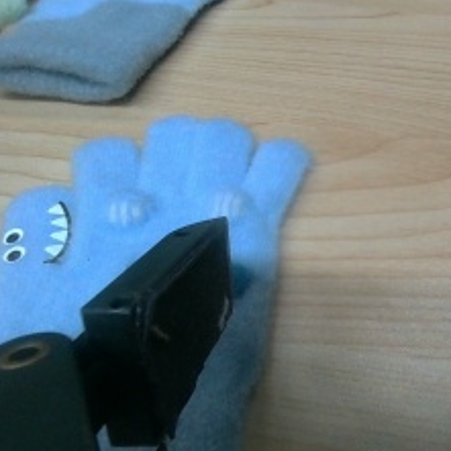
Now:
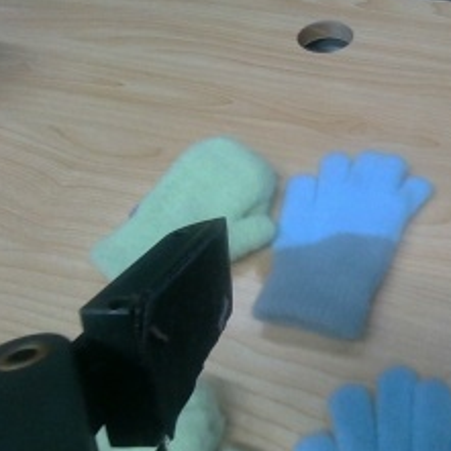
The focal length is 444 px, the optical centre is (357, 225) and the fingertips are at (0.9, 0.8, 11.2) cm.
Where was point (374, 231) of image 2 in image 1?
[162, 0]
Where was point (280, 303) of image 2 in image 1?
[22, 47]
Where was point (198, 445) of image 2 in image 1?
out of view
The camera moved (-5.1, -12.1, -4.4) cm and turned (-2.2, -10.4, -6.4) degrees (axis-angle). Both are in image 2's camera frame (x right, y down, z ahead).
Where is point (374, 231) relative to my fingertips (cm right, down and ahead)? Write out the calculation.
Match in image 1: (162, 0)
Lens distortion: small
Corrected for the turn = (162, 0) rotated by (2.2, 10.4, 6.4) degrees = (274, -24)
Disparity in y = -24 - 231 = -255 px
Pixels from centre = -24 - 225 = -249 px
Depth = (focal length * move down - pixels from centre * move ahead) / disparity = (444 * (-12.1) - (-249) * (-4.4)) / (-255) = (-5372.4 - 1095.6) / (-255) = -6468 / (-255) = 25.4 cm
Right of the camera = (x - centre x) * depth / focal length = (374 - 357) * 25.4 / 444 = 1.0 cm
Down from the camera = (y - centre y) * depth / focal length = (231 - 225) * 25.4 / 444 = 0.3 cm
Offset = (right, down, depth) - fingertips = (1.0, 0.3, 25.4) - (0.9, 0.8, 11.2) = (0.1, -0.5, 14.2) cm
Would closing now pinch that exact spot? no
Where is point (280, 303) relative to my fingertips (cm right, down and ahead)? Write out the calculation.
Match in image 1: (22, 47)
Lens distortion: small
Corrected for the turn = (22, 47) rotated by (2.2, 10.4, 6.4) degrees = (150, 18)
Disparity in y = 18 - 303 = -285 px
Pixels from centre = 18 - 225 = -207 px
Depth = (focal length * move down - pixels from centre * move ahead) / disparity = (444 * (-12.1) - (-207) * (-4.4)) / (-285) = (-5372.4 - 910.8) / (-285) = -6283.2 / (-285) = 22.0 cm
Right of the camera = (x - centre x) * depth / focal length = (280 - 357) * 22.0 / 444 = -3.8 cm
Down from the camera = (y - centre y) * depth / focal length = (303 - 225) * 22.0 / 444 = 3.9 cm
Offset = (right, down, depth) - fingertips = (-3.8, 3.9, 22.0) - (0.9, 0.8, 11.2) = (-4.7, 3.1, 10.8) cm
Would closing now pinch that exact spot? no
